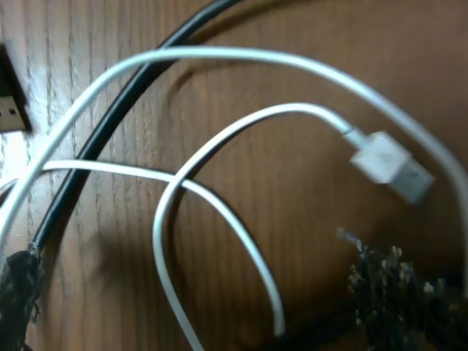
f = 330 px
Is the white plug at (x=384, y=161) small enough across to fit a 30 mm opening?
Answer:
Yes
